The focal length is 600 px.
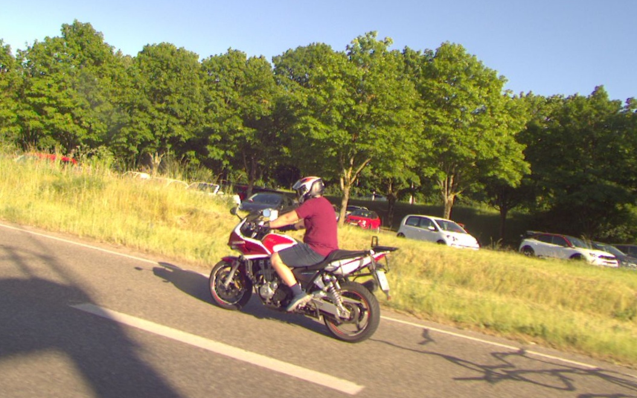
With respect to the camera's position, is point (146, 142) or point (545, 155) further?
point (545, 155)

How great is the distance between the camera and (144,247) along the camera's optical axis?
10.8m

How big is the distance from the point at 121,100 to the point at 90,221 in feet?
114

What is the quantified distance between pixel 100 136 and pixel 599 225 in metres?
38.1

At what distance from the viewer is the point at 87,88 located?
45.4 metres

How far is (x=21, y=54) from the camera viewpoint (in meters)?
51.9

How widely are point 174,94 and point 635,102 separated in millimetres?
33481

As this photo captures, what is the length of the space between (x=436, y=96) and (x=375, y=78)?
861cm

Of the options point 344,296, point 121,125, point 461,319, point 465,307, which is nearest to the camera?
point 344,296

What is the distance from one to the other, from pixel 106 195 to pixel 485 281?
34.3 ft

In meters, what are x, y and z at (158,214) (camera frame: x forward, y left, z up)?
(15.85, 4.38, -0.43)

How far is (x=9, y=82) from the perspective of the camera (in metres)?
48.4

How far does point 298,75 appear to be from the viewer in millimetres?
56299

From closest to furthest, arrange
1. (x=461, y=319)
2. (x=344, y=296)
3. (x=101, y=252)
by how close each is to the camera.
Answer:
(x=344, y=296) < (x=461, y=319) < (x=101, y=252)

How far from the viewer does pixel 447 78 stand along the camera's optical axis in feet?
129

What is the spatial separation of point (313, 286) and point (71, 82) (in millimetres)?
47151

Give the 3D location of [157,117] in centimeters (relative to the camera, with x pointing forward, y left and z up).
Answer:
(4244, 1187, 579)

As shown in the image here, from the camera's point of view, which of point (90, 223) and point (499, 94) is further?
point (499, 94)

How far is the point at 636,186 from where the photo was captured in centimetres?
4732

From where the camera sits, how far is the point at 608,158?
45.3 metres

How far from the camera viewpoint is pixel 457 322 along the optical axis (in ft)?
28.1

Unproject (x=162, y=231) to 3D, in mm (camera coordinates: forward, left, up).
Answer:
(12763, 3428, -686)

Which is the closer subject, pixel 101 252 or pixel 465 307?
pixel 465 307
